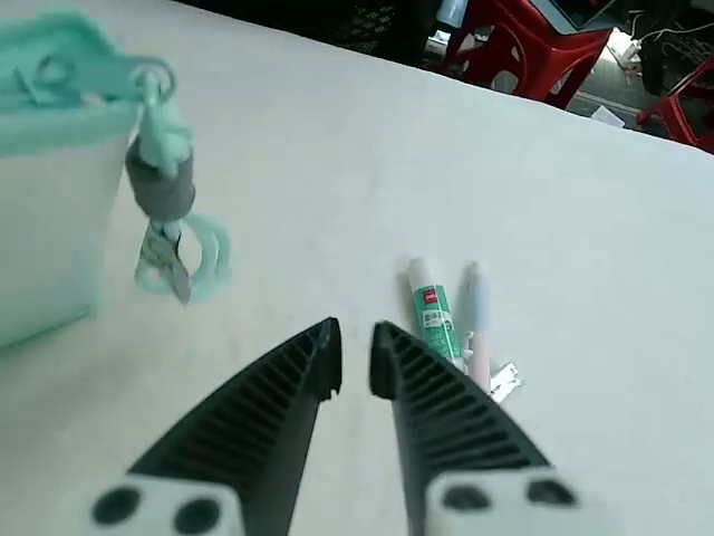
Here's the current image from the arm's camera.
Question: Compute the depth of the point at (225, 184) in camera coordinates. I need it in mm. Return JSON.
Answer: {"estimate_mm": 350}

Question: Find out if the point at (248, 51) is farther than 1000 mm from the camera
Return JSON.
Answer: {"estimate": false}

Question: How much distance lies between the point at (538, 472) and the point at (677, 505), point to point in mm? Return JSON.
Answer: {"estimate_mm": 325}

Question: How far back from the lens is the point at (538, 472) in mm? Return JSON.
Answer: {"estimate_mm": 81}

Question: So how far away from us is the point at (655, 67) in this picture in mm? Return JSON.
Answer: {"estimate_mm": 1739}

Question: Find the real distance, not the image one, between the point at (346, 210) and the point at (655, 67). I need it in mm. Return JSON.
Answer: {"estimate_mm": 1824}

Question: For the point at (346, 210) and the point at (148, 352), whose distance to the camera is larger? Return JSON.
Answer: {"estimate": "point at (346, 210)"}

Question: Give me the direct distance from the point at (148, 352) to the point at (248, 51). I need it in mm. Return JSON.
Answer: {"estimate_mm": 261}

